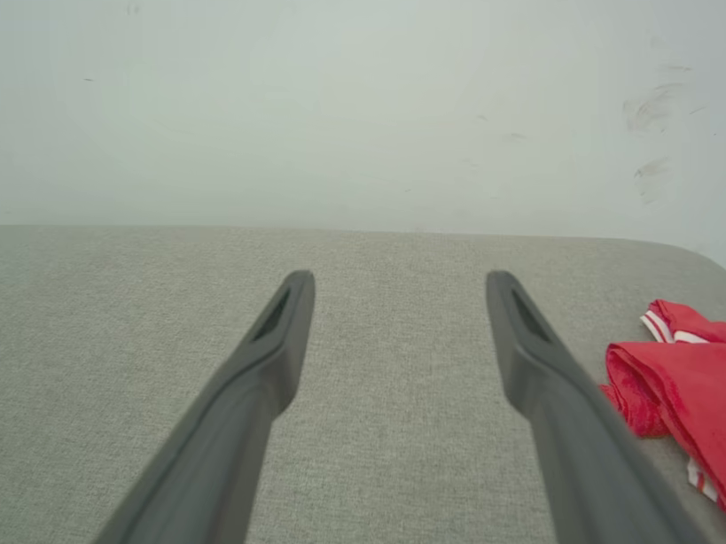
Compute the depth of point x=519, y=441 in camera coordinates.

around 26.3 cm

How far off is point x=611, y=326 from whoever took this picture?

around 34.5 cm

Checking: how far is point x=130, y=197 from my camera right now?

around 77.3 cm

